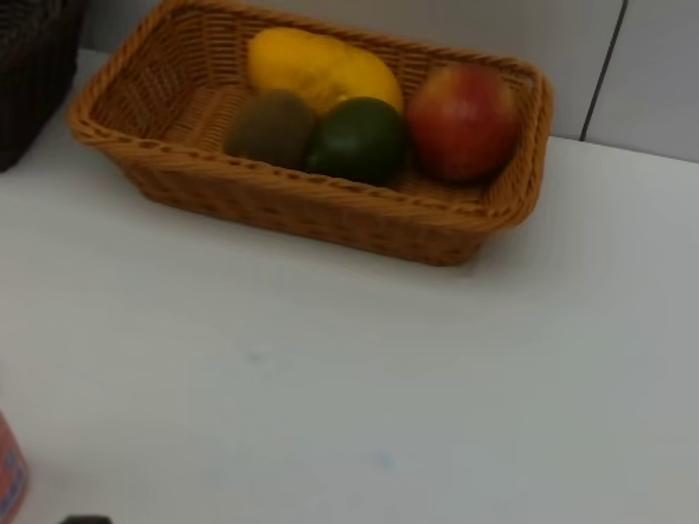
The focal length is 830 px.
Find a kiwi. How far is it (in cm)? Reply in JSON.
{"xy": [270, 131], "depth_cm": 54.4}
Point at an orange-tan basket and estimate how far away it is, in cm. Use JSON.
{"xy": [156, 110], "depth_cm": 61.3}
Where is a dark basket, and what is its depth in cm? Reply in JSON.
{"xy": [9, 52], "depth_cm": 52.4}
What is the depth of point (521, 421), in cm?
48.0
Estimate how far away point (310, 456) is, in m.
0.450
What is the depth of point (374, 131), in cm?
54.5
